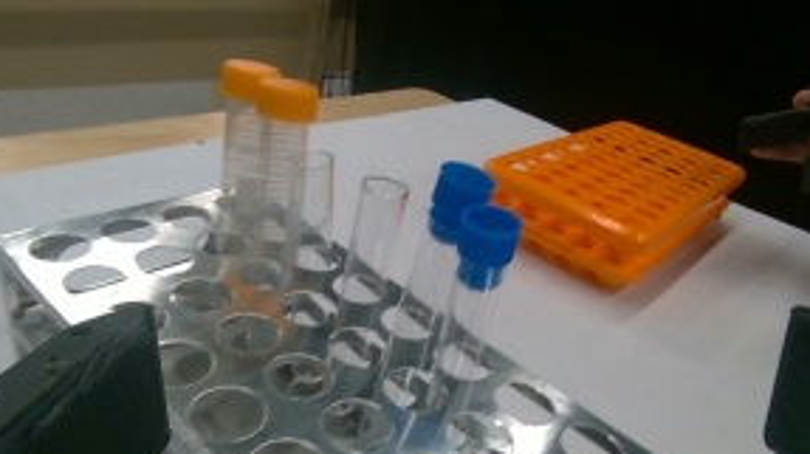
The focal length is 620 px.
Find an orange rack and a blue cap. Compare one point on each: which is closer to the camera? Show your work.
Orange rack: at (613, 190), depth ≈ 42.0 cm
Blue cap: at (464, 184), depth ≈ 16.5 cm
Compare the depths: 16.5 < 42.0
Closer to the camera: blue cap
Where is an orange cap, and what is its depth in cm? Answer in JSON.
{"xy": [286, 102], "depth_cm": 20.4}
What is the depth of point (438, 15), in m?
1.467
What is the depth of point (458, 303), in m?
0.168
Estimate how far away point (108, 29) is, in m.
1.461
